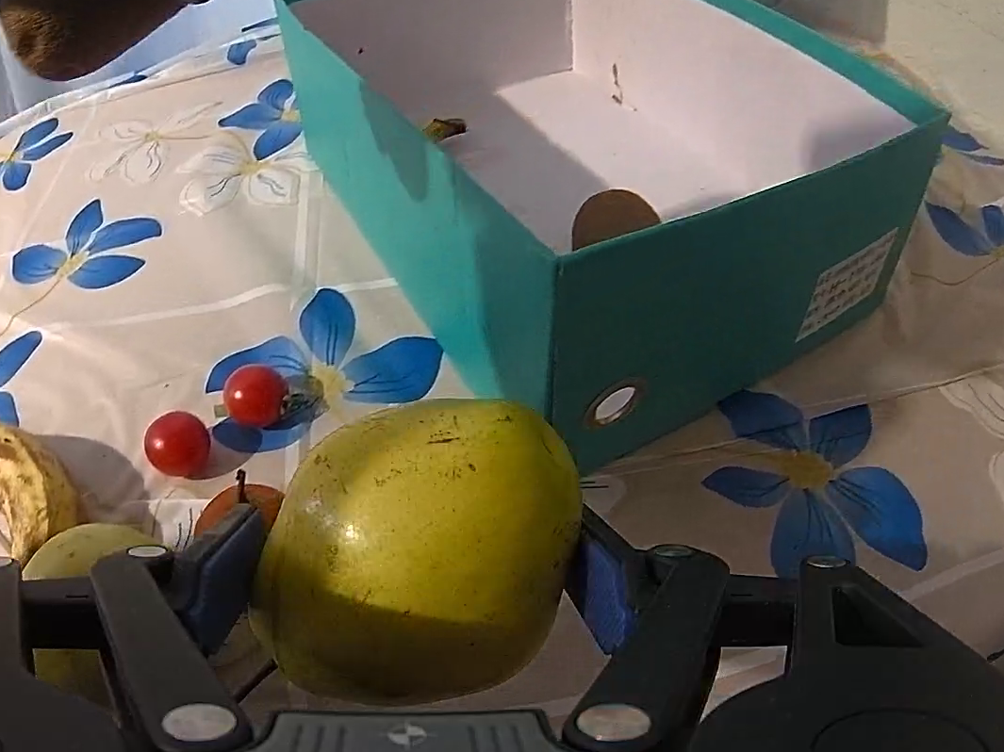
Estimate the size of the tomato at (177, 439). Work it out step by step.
Real size: about 2.6 cm
Endpoints: (177, 411), (177, 476)
Size in pixels = 476 - 411 = 65 px
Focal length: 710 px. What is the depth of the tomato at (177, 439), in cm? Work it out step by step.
Distance from the camera = focal length * real size / size in pixels = 710 * 2.6 / 65 = 28.4 cm
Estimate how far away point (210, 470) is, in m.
0.279
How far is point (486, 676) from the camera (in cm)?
10.9
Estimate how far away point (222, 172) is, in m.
0.432
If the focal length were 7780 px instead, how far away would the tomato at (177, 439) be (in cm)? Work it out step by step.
Distance from the camera = focal length * real size / size in pixels = 7780 * 2.6 / 65 = 311.2 cm
